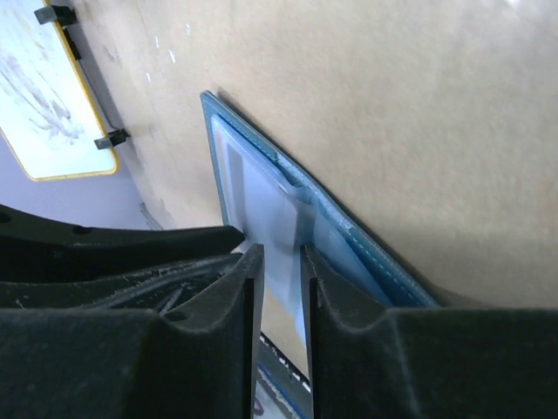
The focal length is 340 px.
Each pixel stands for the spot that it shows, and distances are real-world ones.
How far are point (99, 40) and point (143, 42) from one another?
160 millimetres

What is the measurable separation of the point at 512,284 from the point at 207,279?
4.72 inches

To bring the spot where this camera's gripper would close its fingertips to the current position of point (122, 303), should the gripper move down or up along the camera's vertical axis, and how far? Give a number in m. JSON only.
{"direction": "down", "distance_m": 0.021}

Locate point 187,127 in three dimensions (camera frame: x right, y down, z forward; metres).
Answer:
(-0.065, -0.058, 0.228)

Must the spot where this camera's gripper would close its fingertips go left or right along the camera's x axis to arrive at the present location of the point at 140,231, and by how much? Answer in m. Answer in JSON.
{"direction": "left", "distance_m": 0.074}

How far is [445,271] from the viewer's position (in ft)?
0.30

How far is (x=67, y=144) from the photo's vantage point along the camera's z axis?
47.3 cm

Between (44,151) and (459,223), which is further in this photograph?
(44,151)

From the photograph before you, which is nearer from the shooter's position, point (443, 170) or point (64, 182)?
point (443, 170)

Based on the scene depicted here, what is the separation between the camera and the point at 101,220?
68.0 cm

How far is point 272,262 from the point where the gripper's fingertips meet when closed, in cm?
3.2

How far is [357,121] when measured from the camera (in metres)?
0.10

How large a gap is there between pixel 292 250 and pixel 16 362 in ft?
0.41

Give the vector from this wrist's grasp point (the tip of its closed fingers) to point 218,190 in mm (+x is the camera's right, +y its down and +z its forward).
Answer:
(-40, -30, 64)

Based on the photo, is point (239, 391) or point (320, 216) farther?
point (320, 216)

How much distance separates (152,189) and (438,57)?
0.48 metres

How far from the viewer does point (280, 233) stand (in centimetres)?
15.5

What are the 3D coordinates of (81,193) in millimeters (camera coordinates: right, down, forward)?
(-387, -40, 647)

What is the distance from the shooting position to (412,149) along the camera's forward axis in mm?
84

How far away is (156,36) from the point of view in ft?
0.66

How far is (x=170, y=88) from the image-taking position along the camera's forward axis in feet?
0.73

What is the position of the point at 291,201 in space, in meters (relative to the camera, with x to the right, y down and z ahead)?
(0.003, -0.005, 0.132)

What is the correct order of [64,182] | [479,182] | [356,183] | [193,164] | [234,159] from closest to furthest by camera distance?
[479,182] < [356,183] < [234,159] < [193,164] < [64,182]

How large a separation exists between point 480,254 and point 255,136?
95 mm

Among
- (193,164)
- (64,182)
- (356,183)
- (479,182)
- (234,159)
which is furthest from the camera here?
(64,182)

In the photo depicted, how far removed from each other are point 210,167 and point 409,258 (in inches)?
6.08

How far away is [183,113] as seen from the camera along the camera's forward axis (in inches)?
8.72
